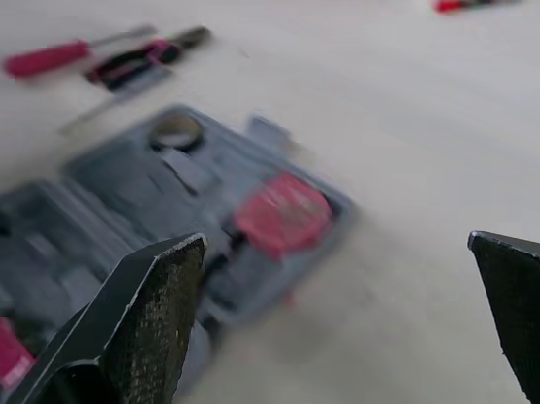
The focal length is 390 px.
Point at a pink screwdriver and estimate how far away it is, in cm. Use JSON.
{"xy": [41, 60], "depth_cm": 41.7}
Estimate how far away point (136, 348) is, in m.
0.063
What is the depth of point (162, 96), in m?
0.404
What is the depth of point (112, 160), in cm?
31.8
